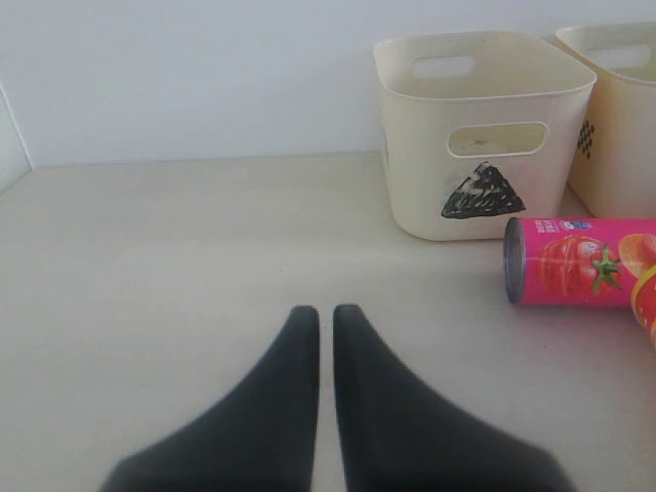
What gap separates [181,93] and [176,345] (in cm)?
38.9

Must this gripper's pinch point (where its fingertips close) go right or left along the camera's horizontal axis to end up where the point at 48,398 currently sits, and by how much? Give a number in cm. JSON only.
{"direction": "left", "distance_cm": 19.4}

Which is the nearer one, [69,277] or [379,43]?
[69,277]

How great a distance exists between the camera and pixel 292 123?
680mm

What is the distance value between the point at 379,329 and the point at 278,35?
0.400 m

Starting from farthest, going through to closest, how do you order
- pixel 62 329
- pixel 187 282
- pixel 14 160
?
pixel 14 160
pixel 187 282
pixel 62 329

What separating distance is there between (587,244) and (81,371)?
0.376 metres

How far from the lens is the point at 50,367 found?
1.241 ft

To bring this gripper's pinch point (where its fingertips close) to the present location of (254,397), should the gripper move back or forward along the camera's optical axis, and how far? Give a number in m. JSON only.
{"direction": "back", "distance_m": 0.045}

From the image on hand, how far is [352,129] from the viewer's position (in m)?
0.681

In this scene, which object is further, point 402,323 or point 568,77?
point 568,77

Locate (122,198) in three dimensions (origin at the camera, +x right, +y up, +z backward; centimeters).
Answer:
(-24.8, 3.0, -61.9)

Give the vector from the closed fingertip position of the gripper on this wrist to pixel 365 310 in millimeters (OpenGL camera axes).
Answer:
(31, -39, -291)

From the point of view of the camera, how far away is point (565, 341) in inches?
14.51

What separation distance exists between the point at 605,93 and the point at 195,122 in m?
0.486

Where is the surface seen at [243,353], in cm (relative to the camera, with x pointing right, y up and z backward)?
(-6.2, -9.7, -37.8)

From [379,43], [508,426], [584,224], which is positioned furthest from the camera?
[379,43]

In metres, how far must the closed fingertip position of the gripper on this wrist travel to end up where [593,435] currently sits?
0.258

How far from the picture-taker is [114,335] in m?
0.404

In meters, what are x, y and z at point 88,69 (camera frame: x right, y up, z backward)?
(-0.304, 0.198, -0.654)

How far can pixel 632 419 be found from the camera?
12.17 inches

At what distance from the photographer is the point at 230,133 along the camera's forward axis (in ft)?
2.273

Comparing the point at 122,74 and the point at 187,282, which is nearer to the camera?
the point at 187,282

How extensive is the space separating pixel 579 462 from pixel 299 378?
277 millimetres

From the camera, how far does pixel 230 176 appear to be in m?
0.652

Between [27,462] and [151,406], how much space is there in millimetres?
76

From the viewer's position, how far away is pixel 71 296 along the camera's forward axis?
45.2 centimetres
